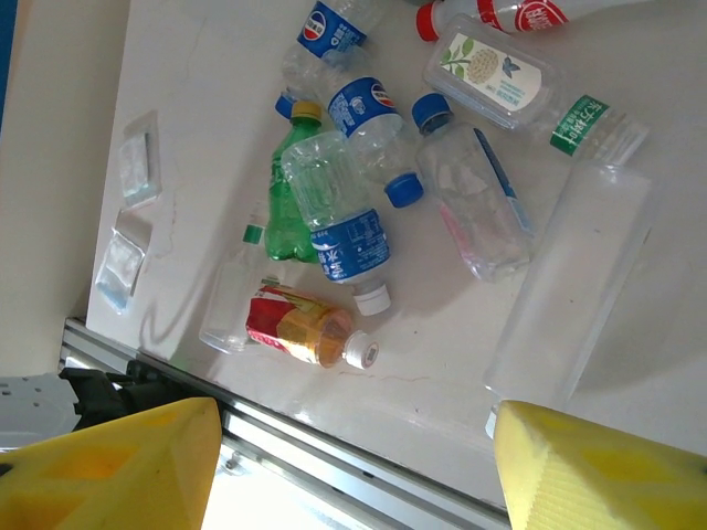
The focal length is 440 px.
[request] What's farther from the viewpoint: the plastic bottles at (370, 166) or point (69, 126)? Format: JSON
[reply] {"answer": "point (69, 126)"}
[request] Range to the table at (200, 66) in centimetres? Format: JSON
[reply] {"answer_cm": 59}
[request] How far away from the viewer does point (390, 95) sit in centimetres? Format: JSON
[reply] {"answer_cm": 42}
[request] Guess how far point (530, 360) is from the lens. I need it in centimetres. Format: JSON
[reply] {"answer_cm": 29}
[request] which is nearer, point (368, 55) or point (246, 192)
Format: JSON
[reply] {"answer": "point (368, 55)"}
[request] Need the closer of point (404, 294) and point (138, 62) to the camera. Format: JSON
[reply] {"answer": "point (404, 294)"}
